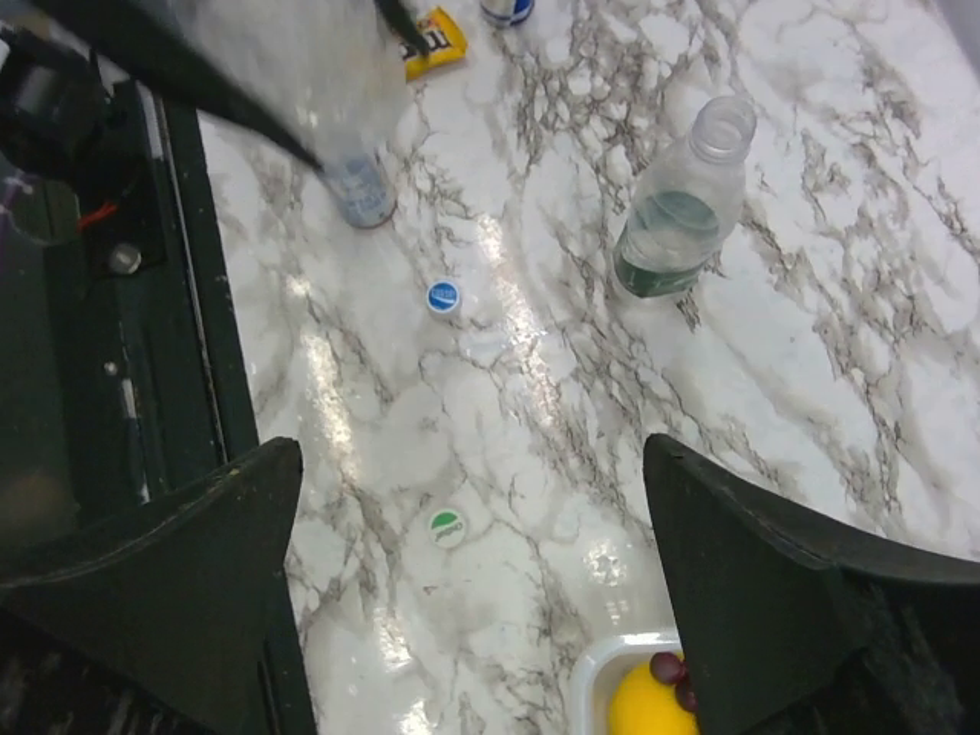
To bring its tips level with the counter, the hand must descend 346 mm.
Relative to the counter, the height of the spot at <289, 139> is 303 mm.
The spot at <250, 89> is 316 mm above the counter.
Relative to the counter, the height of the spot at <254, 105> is 317 mm.
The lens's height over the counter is 495 mm.
